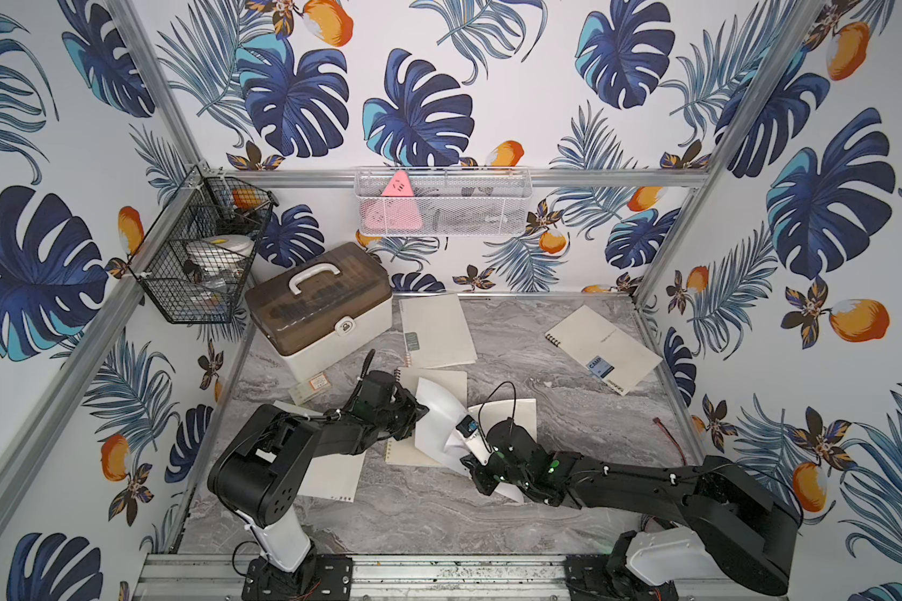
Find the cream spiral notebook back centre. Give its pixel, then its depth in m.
(435, 333), 1.141 m
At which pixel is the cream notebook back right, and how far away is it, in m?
(610, 353), 1.105 m
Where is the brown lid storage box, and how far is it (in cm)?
(316, 310), 91.9 cm
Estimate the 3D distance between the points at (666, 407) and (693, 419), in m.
0.097
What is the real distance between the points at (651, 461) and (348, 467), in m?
0.687
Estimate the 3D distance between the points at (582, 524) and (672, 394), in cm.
46.5
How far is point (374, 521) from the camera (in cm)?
83.3
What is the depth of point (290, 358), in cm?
93.3
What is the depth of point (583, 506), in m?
0.607
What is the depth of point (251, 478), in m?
0.481
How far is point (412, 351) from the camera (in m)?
1.103
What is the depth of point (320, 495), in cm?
86.5
